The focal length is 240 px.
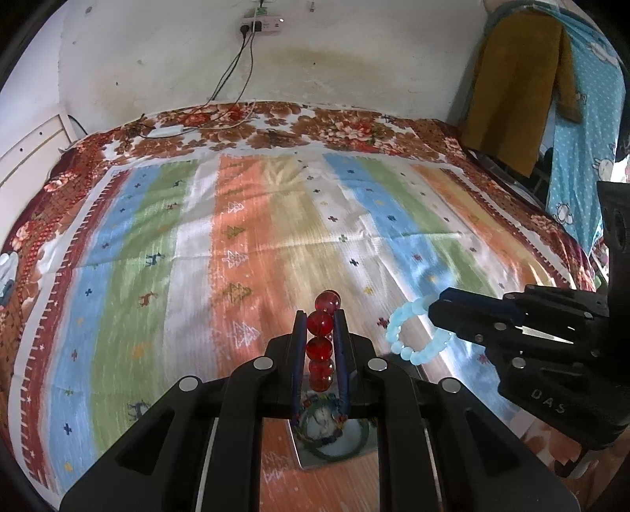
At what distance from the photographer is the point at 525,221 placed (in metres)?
0.68

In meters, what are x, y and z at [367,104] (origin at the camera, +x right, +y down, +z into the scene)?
(0.233, -0.760, 0.989)

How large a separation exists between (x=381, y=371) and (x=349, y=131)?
973 millimetres

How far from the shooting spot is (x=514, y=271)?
471mm

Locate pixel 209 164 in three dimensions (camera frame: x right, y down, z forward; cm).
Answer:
(-29.6, -25.8, 56.9)

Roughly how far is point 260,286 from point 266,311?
0.144 feet

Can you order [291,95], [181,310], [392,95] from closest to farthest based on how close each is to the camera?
[181,310] → [291,95] → [392,95]

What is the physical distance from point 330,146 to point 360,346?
80.1cm

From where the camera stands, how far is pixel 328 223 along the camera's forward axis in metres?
0.46

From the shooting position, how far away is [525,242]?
577 millimetres

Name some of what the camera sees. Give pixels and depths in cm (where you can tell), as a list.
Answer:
- bed [244,220]: 44.1 cm
- tin [335,437]: 20.8 cm
- pale blue bracelet [414,331]

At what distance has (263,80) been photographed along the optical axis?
31.20 inches

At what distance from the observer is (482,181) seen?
857 millimetres

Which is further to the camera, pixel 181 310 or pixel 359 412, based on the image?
pixel 181 310

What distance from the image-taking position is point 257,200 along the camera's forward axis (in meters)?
0.49

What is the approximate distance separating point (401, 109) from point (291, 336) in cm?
131.9

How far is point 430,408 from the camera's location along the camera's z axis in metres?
0.06

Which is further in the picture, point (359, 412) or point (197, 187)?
point (197, 187)
